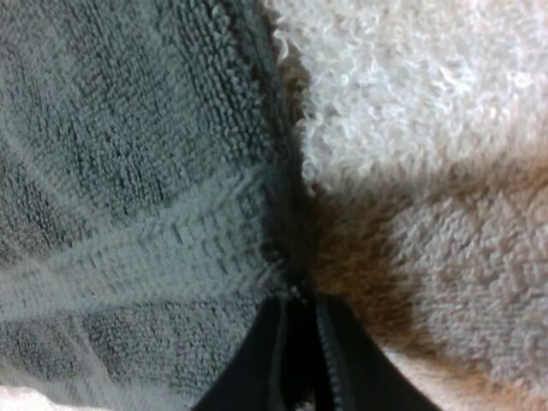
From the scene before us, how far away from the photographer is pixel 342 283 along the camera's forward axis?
128 mm

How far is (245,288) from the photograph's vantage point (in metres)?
0.136

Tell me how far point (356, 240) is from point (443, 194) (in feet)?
0.080

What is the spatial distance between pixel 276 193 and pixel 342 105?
2.5cm

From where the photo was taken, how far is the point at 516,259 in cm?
10.1

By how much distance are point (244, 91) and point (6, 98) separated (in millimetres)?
98

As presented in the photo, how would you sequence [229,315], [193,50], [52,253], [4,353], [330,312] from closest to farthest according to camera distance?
1. [330,312]
2. [193,50]
3. [229,315]
4. [52,253]
5. [4,353]

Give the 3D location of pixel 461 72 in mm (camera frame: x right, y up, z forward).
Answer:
(32, 25, 93)

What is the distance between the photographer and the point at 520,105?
0.090 metres

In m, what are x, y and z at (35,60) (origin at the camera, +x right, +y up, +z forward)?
(-0.071, 0.044, 0.152)

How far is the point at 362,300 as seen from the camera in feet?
0.416

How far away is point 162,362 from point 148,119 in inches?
3.57

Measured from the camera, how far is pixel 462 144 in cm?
9.8

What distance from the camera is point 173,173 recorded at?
0.457 ft

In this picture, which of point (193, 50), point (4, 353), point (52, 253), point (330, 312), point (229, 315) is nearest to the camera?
point (330, 312)

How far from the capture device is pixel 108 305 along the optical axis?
18.9 cm

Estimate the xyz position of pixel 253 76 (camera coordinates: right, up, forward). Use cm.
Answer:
(-0.6, 2.9, 11.1)

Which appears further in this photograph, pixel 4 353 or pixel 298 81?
pixel 4 353

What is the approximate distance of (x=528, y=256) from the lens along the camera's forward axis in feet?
0.326

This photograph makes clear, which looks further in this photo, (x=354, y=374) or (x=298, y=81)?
(x=298, y=81)

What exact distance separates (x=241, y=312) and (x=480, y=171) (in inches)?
2.88

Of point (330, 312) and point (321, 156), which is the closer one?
point (330, 312)
